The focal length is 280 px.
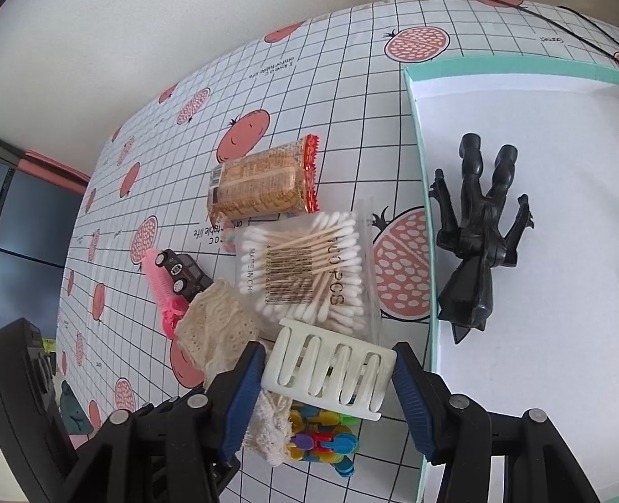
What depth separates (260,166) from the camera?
18.4cm

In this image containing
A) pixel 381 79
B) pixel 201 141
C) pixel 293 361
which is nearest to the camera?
pixel 293 361

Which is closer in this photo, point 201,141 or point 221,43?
point 201,141

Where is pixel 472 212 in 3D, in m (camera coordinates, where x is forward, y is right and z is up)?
(0.123, 0.081, 0.021)

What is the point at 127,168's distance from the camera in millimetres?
443

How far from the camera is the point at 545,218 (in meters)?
0.12

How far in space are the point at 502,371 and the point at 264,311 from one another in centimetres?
13.5

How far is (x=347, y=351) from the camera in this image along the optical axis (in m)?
0.11

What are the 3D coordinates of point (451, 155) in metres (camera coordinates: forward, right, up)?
(0.156, 0.089, 0.063)

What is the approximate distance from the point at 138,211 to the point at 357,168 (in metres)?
0.32

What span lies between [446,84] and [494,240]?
12.9 cm

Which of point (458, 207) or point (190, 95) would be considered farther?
point (190, 95)

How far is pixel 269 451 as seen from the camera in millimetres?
109

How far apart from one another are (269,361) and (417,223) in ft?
0.38

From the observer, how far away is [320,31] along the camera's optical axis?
272mm

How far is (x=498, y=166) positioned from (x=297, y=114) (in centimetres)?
18.0

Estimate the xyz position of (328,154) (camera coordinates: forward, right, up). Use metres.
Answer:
(0.207, 0.014, 0.074)

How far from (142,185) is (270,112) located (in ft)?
0.82

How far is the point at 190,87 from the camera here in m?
0.40

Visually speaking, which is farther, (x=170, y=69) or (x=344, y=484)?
(x=170, y=69)

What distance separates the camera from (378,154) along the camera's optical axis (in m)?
0.19

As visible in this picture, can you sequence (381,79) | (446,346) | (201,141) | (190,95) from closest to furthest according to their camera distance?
1. (446,346)
2. (381,79)
3. (201,141)
4. (190,95)

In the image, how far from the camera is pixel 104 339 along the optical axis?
33.7 cm
